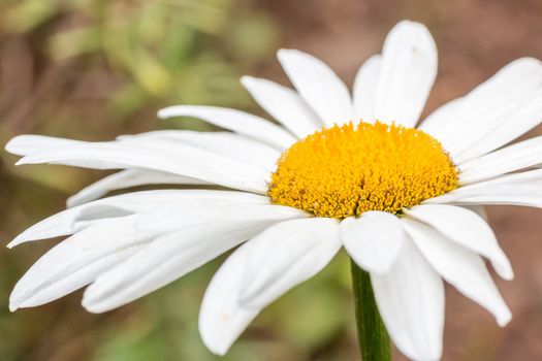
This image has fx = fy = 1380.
(1) Report the depth value at the yellow pollen disc at 362,171. Measure in centimeters. Spell it out.
Solution: seventeen centimetres
(2) What does the yellow pollen disc at 362,171 measure lengthwise, in centimeters? Spell it out.
Solution: two centimetres
(3) What's the distance to the overlapping petal at 263,275 from the camera position, in centimeters? Spell it out.
Solution: fourteen centimetres
(4) How far into the scene is the white petal at 121,208, counting from the camera, in centimeters? Spell it out.
Solution: seventeen centimetres
